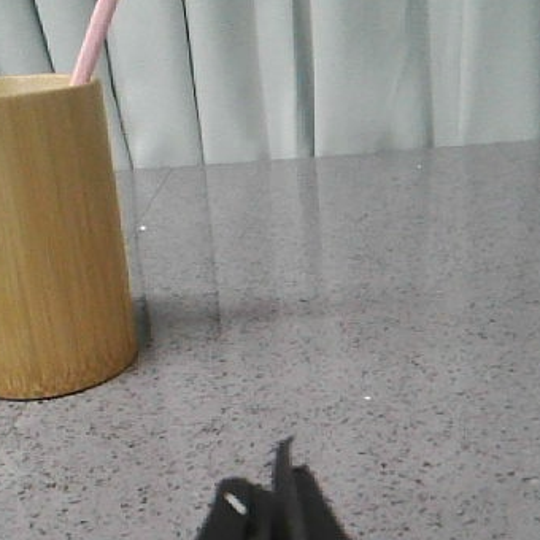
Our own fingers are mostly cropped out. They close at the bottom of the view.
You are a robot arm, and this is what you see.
**Compute the distance along the gripper's forward axis from the finger tips to the tall tan bamboo cylinder holder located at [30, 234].**
Still 0.212 m.

**how far in front of the tool tip is the thin pale pink chopstick, along the approach**
0.242 m from the fingertips.

**Are the gripper and the tall tan bamboo cylinder holder aligned to within 0.05 m? Yes or no?**
No

**How far above or below the gripper's pointing line does the thin pale pink chopstick sit in the in-hand camera?**
Moving 0.072 m up aligns it.

**Sideways move to line up with the thin pale pink chopstick, please.**
Roughly 0.067 m left for the thin pale pink chopstick.

